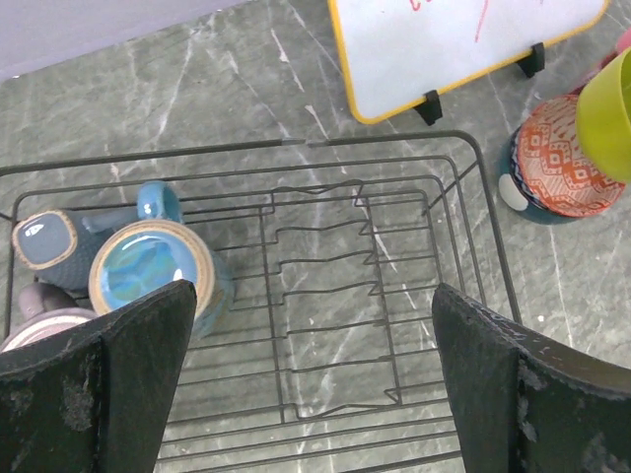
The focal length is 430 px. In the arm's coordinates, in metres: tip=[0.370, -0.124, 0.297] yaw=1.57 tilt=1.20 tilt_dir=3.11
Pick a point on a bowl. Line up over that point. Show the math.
Bowl: pixel (621, 155)
Spot straight below the gripper: (301, 344)
Offset right in the image ≈ 0.234 m
Offset up in the image ≈ 0.130 m
Image right, in the arm's axes = (cos(yaw), sin(yaw)) = (cos(1.57), sin(1.57)) = (0.001, 1.000)
Image up, in the arm's axes = (-sin(yaw), cos(yaw)) = (-1.000, 0.001)
Move = offset right × image right + offset up × image up = 0.234 × (0.001, 1.000) + 0.130 × (-1.000, 0.001) = (-0.130, 0.234) m
New position = tip + move = (0.370, -0.124) + (-0.130, 0.234) = (0.240, 0.110) m
Distance to move = √((-0.130)² + 0.234²) = 0.268 m
Lined up to begin with (within 0.02 m)? 0.268 ≥ 0.02, so no
